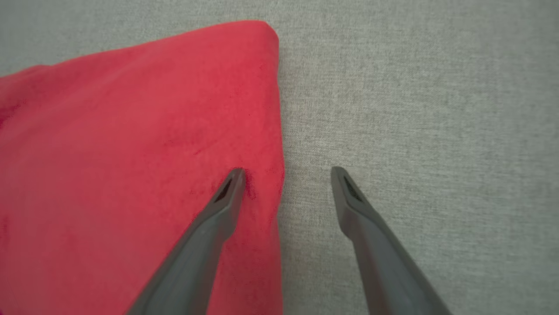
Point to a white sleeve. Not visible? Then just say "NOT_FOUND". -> NOT_FOUND
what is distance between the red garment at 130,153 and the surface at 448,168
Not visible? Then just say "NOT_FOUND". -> 0.168 m
